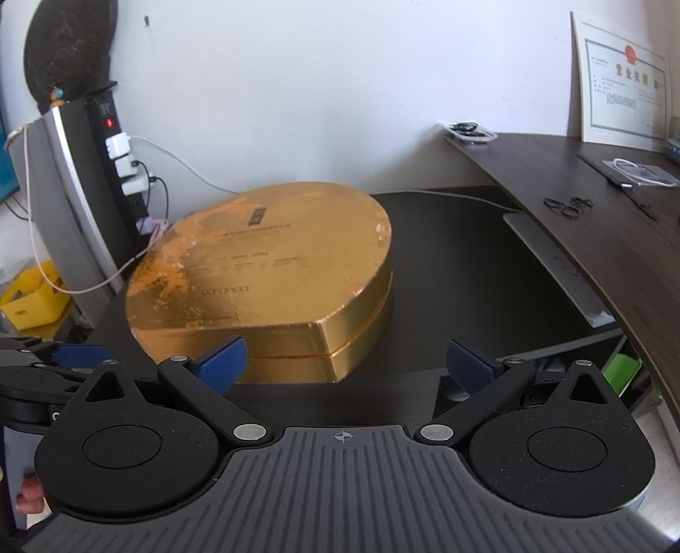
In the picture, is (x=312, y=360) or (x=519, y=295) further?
(x=519, y=295)

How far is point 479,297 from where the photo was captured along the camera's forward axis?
15.91 inches

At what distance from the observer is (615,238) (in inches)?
9.96

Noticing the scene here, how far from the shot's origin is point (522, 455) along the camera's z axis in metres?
0.046

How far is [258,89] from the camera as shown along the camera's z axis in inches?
22.34

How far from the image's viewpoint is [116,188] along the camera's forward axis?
57.2 centimetres

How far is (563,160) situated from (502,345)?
1.193ft

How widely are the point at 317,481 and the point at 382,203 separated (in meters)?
0.648

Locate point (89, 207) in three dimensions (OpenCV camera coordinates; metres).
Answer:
(-0.573, -0.136, 0.516)

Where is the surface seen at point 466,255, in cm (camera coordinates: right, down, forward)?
(18.8, -2.2, 48.0)

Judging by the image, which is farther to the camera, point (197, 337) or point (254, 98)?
point (254, 98)

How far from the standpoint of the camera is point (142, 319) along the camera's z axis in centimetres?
31.9

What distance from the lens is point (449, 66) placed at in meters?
0.523

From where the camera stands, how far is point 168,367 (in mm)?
82

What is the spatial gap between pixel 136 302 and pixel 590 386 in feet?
1.462

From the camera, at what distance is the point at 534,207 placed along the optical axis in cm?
32.2

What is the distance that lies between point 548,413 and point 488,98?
681mm

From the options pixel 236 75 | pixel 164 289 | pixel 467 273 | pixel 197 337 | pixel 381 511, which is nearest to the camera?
pixel 381 511

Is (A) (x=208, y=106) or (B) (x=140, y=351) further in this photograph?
(A) (x=208, y=106)

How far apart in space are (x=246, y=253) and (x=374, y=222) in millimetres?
170

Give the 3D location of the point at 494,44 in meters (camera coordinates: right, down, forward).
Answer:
(0.302, -0.463, 0.479)

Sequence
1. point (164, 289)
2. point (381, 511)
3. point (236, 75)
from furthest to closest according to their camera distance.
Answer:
point (236, 75) → point (164, 289) → point (381, 511)

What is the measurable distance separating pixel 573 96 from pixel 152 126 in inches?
39.26
